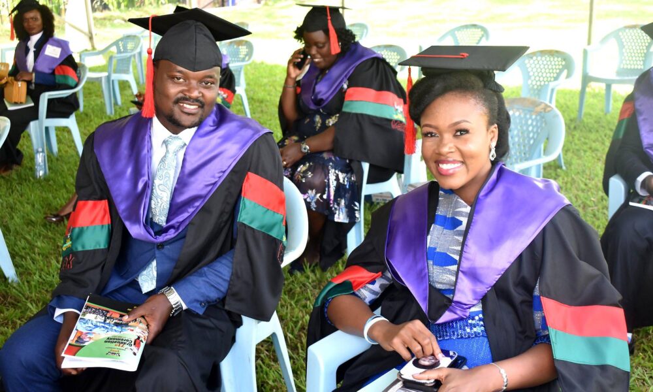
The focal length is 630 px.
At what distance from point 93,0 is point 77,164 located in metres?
8.88

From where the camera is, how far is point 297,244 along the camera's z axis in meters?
2.42

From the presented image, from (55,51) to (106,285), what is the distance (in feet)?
13.5

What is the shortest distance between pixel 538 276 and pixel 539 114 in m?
2.20

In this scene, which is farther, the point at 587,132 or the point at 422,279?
the point at 587,132

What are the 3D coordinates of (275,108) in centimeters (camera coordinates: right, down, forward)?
(-63, -108, 782)

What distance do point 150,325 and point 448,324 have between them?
0.96 metres

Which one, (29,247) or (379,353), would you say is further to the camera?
(29,247)

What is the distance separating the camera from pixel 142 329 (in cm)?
200

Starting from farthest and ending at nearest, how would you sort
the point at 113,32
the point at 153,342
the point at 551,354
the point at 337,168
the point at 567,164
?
1. the point at 113,32
2. the point at 567,164
3. the point at 337,168
4. the point at 153,342
5. the point at 551,354

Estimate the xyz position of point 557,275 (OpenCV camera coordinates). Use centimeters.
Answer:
(62, 21, 169)

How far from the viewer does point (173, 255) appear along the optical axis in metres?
2.27

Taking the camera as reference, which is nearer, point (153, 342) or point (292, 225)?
point (153, 342)

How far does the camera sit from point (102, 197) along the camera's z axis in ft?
7.62

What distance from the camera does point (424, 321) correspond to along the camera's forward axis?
1.90 meters

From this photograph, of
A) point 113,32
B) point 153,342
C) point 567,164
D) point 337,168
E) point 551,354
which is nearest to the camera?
point 551,354

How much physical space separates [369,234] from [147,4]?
1378cm

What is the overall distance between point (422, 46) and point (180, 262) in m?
4.99

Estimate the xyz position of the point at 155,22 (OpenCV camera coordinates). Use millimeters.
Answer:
(-652, -662, 2404)

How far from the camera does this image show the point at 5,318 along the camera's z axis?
330 cm

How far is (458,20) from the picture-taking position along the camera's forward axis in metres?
15.7

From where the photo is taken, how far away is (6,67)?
18.0ft

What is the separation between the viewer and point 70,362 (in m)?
1.82
